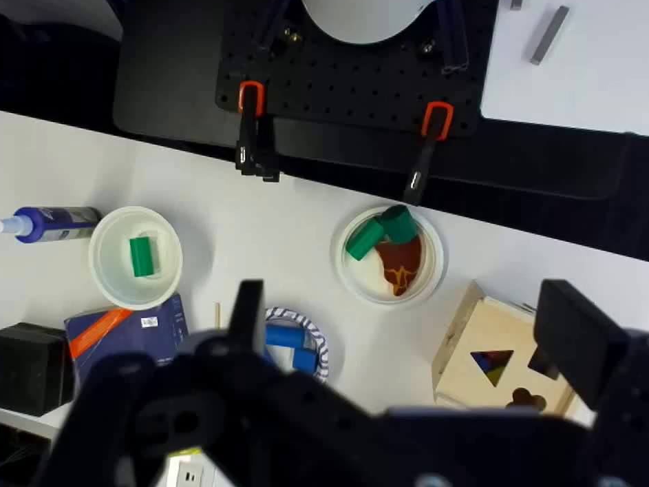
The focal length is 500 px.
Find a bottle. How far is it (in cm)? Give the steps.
Position in the image: (39, 223)
Endpoints: (46, 207), (46, 241)
Apparent size = 241 - 207 = 34 px
Physical size ≈ 4.9 cm
Distance from the camera = focal length × physical size / apparent size = 500 × 4.9 / 34 = 72.1 cm
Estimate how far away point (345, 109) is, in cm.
66.4
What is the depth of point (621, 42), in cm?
62.9
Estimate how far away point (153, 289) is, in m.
0.784
